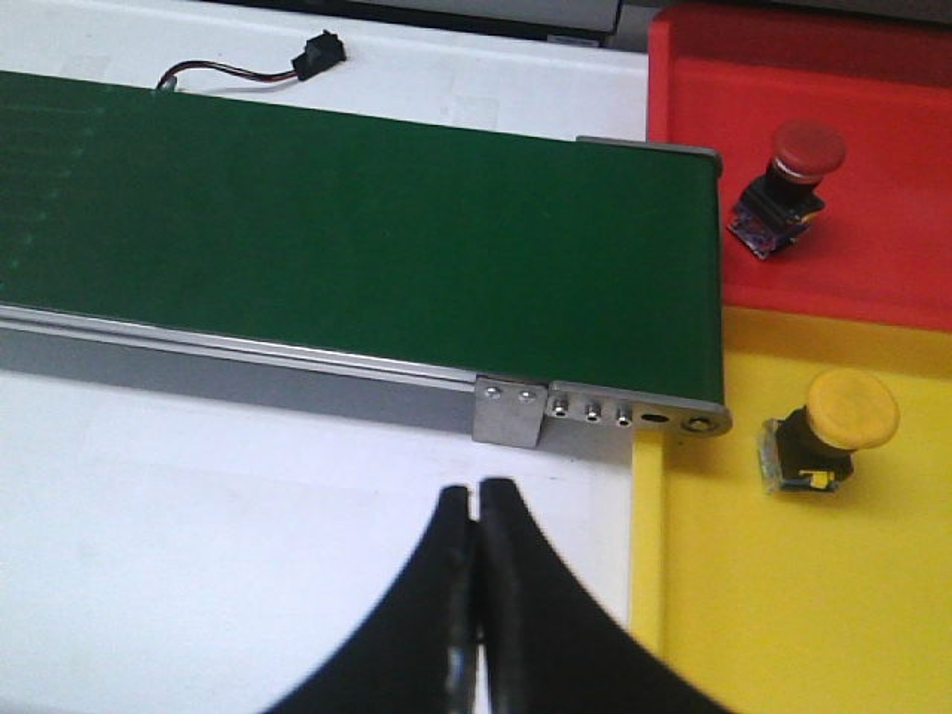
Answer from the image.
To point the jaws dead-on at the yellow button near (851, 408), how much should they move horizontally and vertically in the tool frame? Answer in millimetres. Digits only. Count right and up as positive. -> 159, -65
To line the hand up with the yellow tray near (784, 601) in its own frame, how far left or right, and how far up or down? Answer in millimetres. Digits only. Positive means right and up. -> 142, -160
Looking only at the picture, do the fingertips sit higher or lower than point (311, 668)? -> higher
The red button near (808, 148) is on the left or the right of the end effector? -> right
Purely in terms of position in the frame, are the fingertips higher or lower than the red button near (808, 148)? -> lower
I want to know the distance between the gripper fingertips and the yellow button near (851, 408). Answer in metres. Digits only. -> 0.250
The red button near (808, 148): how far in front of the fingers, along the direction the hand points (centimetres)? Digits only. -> 29.6
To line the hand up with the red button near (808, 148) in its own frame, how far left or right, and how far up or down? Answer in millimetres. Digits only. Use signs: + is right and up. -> 176, 31
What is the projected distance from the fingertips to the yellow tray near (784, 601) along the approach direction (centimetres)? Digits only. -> 17.4
